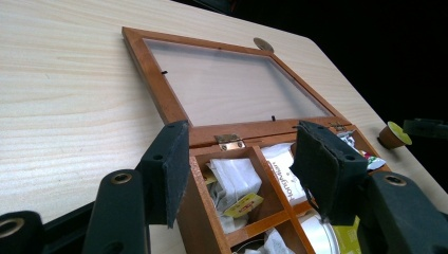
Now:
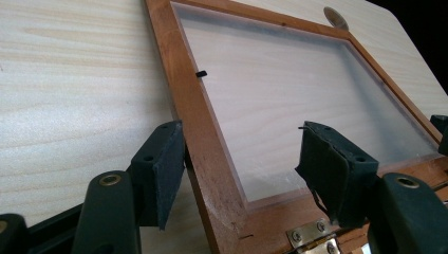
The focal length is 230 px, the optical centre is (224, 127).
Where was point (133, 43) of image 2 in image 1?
[121, 63]
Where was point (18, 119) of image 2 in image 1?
[61, 101]
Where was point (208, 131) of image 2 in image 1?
[169, 96]
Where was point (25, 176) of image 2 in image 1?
[69, 128]
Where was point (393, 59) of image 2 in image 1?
[311, 69]
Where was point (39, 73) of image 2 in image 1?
[68, 79]
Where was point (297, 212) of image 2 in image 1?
[221, 129]
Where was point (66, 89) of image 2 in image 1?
[84, 87]
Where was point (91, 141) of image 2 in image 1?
[102, 113]
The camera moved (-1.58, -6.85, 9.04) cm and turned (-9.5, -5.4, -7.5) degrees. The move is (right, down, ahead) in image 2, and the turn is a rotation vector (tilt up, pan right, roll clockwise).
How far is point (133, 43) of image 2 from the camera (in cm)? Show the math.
In image 1: (121, 63)
Lens distortion: small
Corrected for the turn = (121, 63) rotated by (9.5, 5.4, 7.5) degrees = (152, 11)
Disparity in y = 11 - 43 = -32 px
Pixels from centre = 11 - 127 = -116 px
Depth = (focal length * move down - pixels from centre * move ahead) / disparity = (230 * (-6.85) - (-116) * 9.04) / (-32) = (-1575.5 - (-1048.64)) / (-32) = -526.86 / (-32) = 16.5 cm
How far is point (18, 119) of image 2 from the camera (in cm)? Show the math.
In image 1: (61, 101)
Lens distortion: small
Corrected for the turn = (61, 101) rotated by (9.5, 5.4, 7.5) degrees = (93, 45)
Disparity in x = 93 - 18 = 75 px
Pixels from centre = 93 - 224 = -131 px
Depth = (focal length * move right - pixels from centre * move ahead) / disparity = (230 * (-1.58) - (-131) * 9.04) / 75 = (-363.4 - (-1184.24)) / 75 = 820.84 / 75 = 10.9 cm
